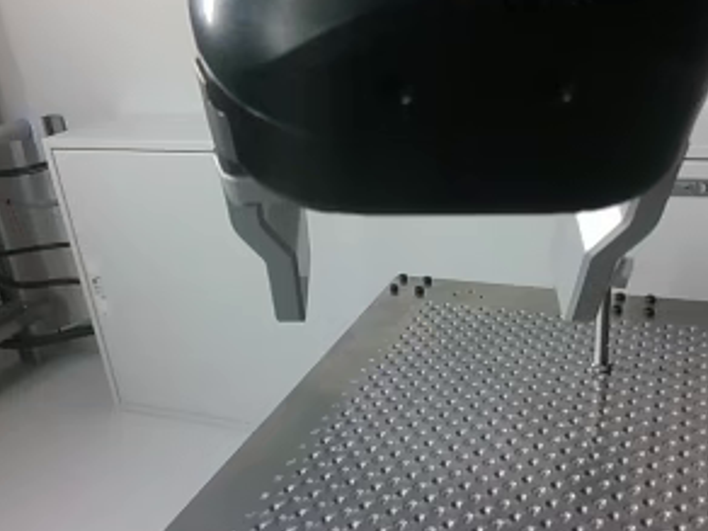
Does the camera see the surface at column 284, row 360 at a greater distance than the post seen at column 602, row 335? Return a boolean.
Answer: True
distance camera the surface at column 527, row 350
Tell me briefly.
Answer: 0.68 metres.
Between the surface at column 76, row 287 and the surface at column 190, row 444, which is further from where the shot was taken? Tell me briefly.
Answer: The surface at column 76, row 287 is deeper.
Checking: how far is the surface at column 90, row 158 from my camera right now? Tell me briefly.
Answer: I'd say 1.61 metres.
